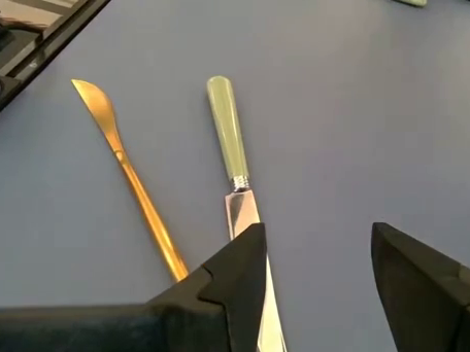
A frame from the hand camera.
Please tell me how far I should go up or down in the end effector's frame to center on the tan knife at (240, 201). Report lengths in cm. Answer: Down by 3cm
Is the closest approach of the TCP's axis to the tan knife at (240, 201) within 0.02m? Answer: No
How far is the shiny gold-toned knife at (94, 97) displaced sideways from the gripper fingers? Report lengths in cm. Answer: Left by 15cm
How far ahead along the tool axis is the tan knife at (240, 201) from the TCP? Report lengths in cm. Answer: Roughly 10cm
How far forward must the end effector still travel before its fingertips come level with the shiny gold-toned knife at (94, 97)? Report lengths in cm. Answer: Roughly 15cm
